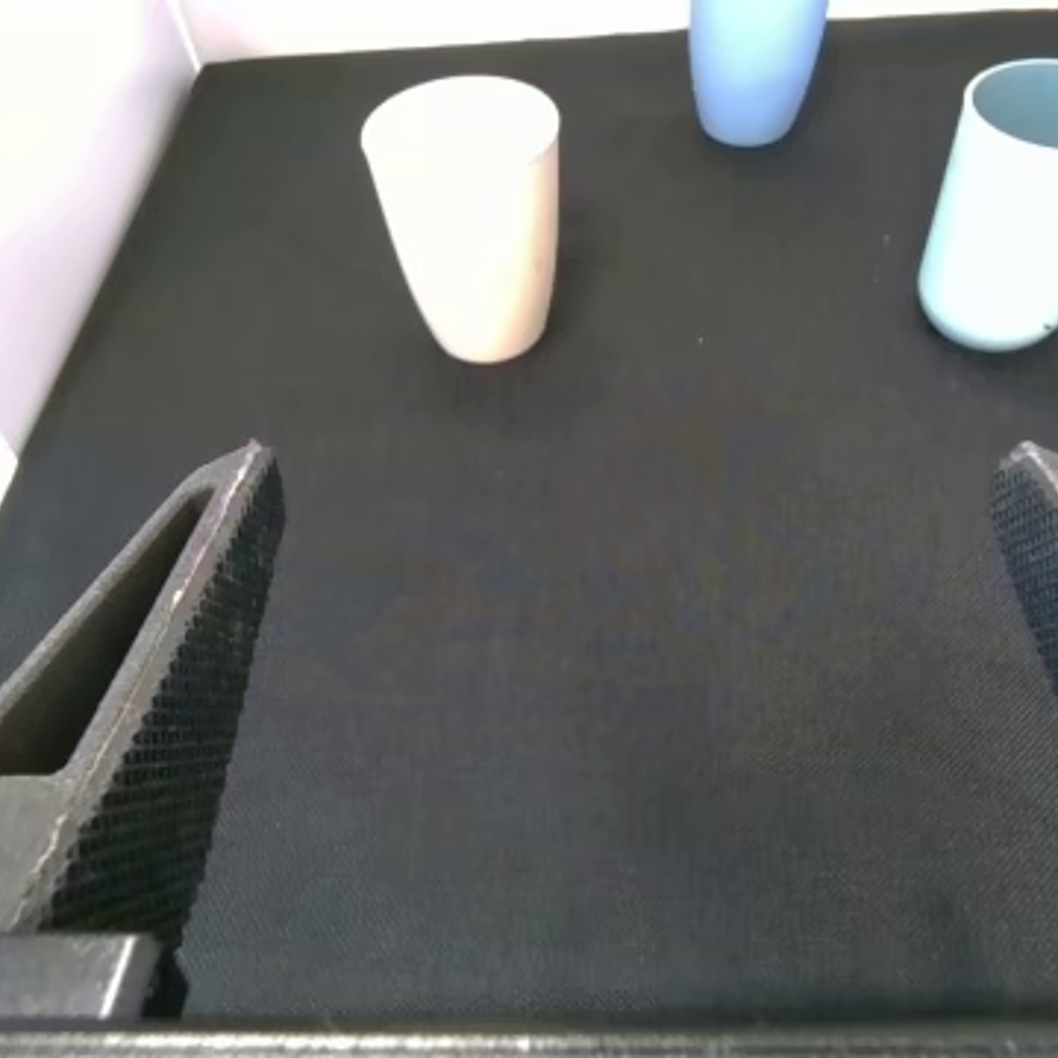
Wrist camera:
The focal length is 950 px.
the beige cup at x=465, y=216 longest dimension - 11.6 cm
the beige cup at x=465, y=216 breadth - 7.1 cm
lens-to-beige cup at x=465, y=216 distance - 36.6 cm
